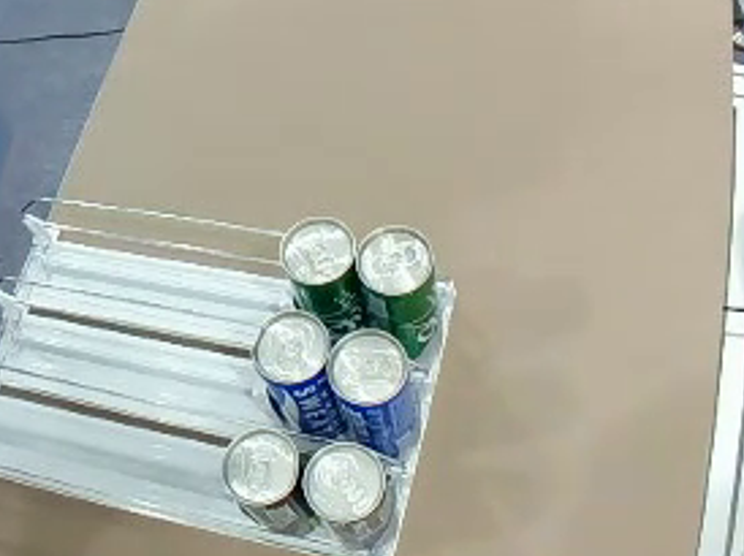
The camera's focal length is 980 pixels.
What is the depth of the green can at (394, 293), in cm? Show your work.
Physical span ≈ 4.5 cm
Edges: (367, 300), (433, 284)
Span in pixels = √((433 - 367)² + (300 - 284)²) = 68 px
Distance = focal length × physical span / span in pixels = 980 × 4.5 / 68 = 64.9 cm
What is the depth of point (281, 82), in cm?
89.0
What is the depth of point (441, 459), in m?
0.72
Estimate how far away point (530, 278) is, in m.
0.76
